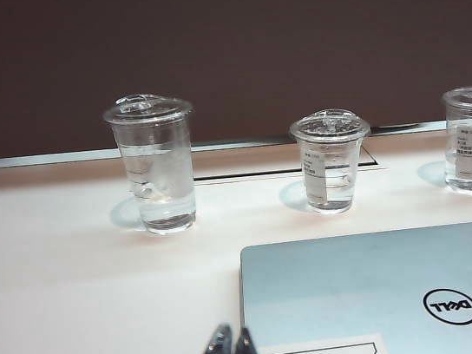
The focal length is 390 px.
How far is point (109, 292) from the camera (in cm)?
38.6
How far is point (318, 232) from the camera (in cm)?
46.1
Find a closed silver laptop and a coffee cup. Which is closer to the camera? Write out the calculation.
Closed silver laptop: at (396, 287), depth ≈ 33.8 cm
Coffee cup: at (328, 160), depth ≈ 45.4 cm
Compare the depths: 33.8 < 45.4
Closer to the camera: closed silver laptop
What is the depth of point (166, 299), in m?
0.371
